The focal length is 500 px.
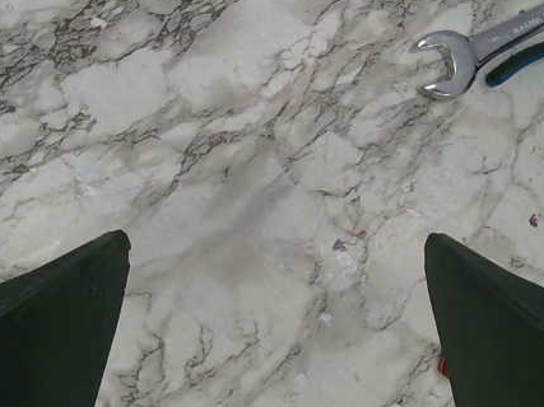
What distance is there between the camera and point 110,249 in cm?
13.7

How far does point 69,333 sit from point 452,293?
0.295 ft

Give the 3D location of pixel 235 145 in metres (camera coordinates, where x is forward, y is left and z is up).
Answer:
(0.303, 0.022, 0.035)

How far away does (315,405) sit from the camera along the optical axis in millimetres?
312

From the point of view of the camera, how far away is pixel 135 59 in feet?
0.953

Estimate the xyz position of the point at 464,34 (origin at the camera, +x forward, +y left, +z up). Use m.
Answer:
(0.342, -0.137, 0.120)

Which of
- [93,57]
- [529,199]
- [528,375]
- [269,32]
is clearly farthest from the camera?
[529,199]

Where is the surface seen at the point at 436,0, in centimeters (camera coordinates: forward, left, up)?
(33.8, -11.5, 14.3)

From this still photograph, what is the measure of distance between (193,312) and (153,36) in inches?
6.44

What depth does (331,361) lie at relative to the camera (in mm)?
315

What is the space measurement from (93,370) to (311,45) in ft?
0.807

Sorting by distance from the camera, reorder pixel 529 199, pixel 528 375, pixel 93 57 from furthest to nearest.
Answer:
pixel 529 199 > pixel 93 57 > pixel 528 375

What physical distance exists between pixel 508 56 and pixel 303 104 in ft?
0.530

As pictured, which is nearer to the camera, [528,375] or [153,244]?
[528,375]

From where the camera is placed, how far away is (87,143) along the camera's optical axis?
284mm

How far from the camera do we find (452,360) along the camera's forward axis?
0.404 feet

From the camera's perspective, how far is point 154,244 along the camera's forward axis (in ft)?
0.956

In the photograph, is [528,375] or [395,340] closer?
[528,375]

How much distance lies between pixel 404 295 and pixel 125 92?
216 mm

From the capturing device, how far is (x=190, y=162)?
0.974 feet

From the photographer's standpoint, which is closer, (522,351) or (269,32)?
(522,351)

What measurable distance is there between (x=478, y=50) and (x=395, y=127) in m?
0.085

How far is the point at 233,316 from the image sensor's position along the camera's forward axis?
30.1 centimetres
